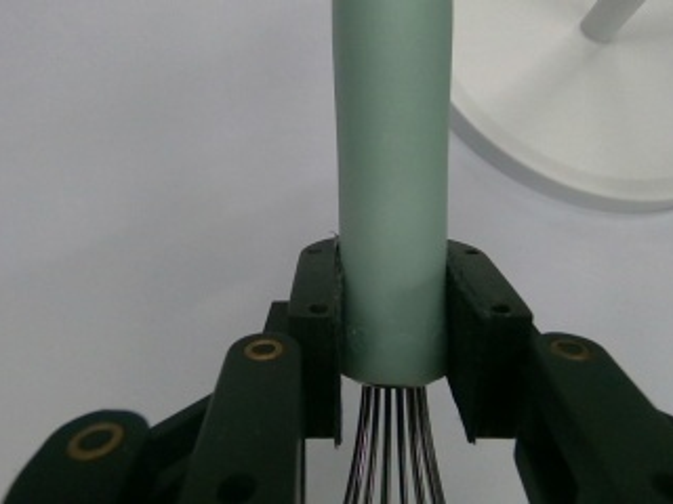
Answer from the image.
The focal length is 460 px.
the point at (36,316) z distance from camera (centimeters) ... 17.7
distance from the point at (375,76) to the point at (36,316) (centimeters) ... 16.6
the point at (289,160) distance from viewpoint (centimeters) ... 21.0
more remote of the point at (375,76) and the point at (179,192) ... point at (179,192)
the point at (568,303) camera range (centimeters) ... 20.3
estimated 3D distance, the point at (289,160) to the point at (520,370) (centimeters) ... 15.7
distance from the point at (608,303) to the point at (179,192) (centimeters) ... 19.8
